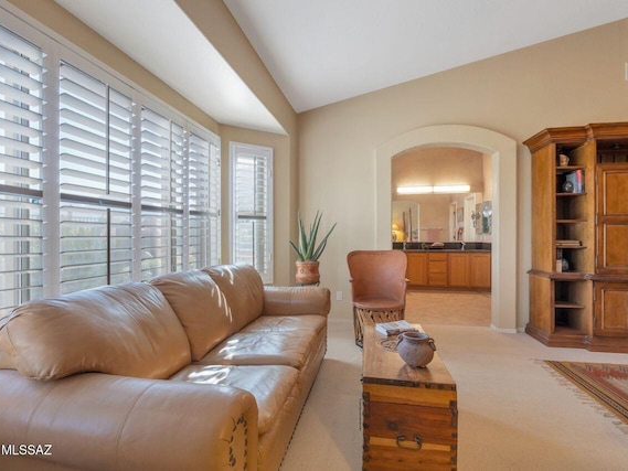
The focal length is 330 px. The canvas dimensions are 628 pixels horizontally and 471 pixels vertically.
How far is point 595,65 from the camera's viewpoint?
149 inches

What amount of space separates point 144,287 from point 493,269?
391 centimetres

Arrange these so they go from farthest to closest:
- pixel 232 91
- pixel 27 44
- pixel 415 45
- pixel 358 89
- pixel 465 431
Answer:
1. pixel 358 89
2. pixel 415 45
3. pixel 232 91
4. pixel 465 431
5. pixel 27 44

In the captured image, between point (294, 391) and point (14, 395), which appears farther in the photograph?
point (294, 391)

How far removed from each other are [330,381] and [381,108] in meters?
3.39

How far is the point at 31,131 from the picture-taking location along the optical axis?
5.21 feet

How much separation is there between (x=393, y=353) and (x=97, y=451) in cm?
141

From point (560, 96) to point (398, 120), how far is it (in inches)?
72.2

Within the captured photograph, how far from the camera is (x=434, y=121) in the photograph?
4.19 meters

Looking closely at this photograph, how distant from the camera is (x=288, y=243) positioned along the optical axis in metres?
4.16

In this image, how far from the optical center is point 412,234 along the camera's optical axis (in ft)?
25.8

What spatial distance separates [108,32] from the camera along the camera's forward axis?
201 cm

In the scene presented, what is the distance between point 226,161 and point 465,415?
3.25m

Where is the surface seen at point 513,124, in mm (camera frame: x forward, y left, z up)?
(4007, -2423, 1353)

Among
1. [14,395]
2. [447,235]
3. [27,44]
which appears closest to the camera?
[14,395]

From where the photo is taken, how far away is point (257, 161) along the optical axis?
3.98m

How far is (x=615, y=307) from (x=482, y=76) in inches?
115

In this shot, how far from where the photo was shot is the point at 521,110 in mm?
3988

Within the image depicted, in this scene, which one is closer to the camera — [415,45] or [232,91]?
[232,91]

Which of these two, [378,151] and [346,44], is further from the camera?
[378,151]

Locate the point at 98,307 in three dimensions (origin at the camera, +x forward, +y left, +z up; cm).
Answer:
(141, 94, -31)

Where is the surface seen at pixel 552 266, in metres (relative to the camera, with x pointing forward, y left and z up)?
(3.50, -2.52, -0.33)

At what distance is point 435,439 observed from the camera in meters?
1.46
